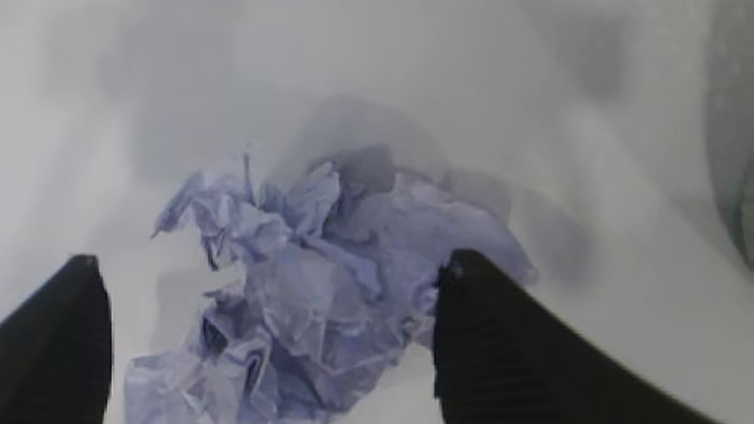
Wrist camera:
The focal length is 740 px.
For the fingertips to meet the waste paper at (317, 305), what sideways, vertical and forward/back shift is required? Use centimetres. Answer in JSON. Count right and up and forward as positive. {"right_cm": 1.1, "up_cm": -2.5, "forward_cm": 2.4}
